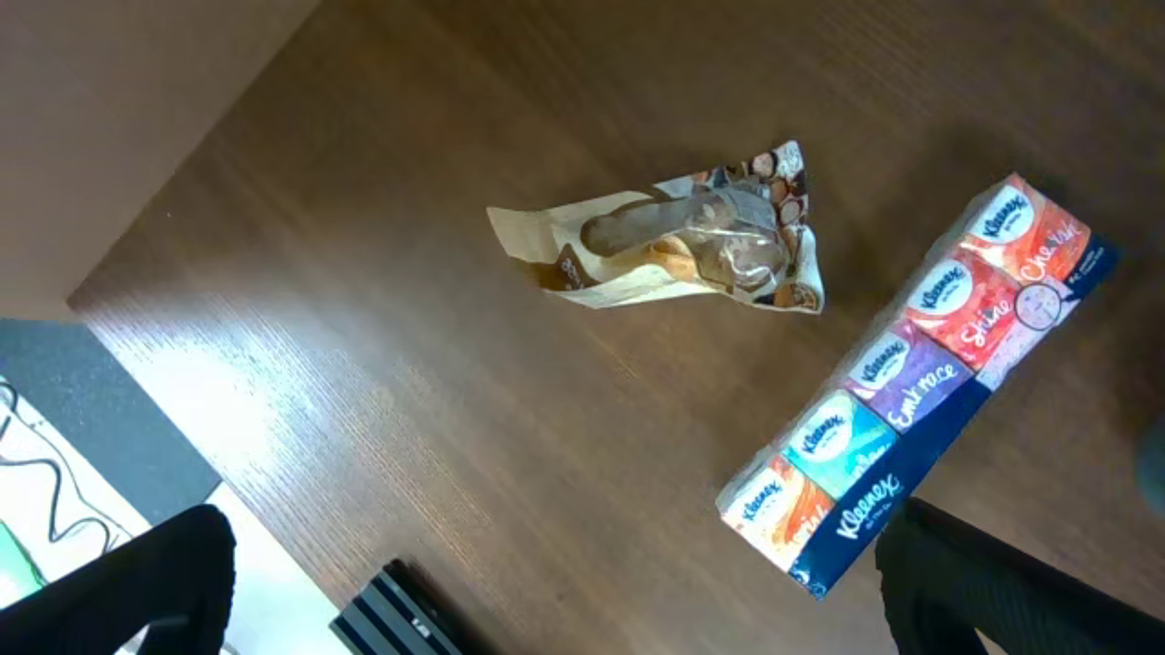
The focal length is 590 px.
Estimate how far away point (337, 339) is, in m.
0.46
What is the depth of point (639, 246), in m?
0.38
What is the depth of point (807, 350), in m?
0.41
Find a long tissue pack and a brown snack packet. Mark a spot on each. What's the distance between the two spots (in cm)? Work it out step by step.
Long tissue pack: at (1009, 272), depth: about 33.6 cm
Brown snack packet: at (701, 235), depth: about 37.3 cm
Offset in the image plane: about 17.2 cm
Depth offset = 37.3 - 33.6 = 3.7 cm
Straight-line distance = sqrt(offset in the image plane^2 + depth offset^2) = sqrt(17.2^2 + 3.7^2) = 17.6 cm
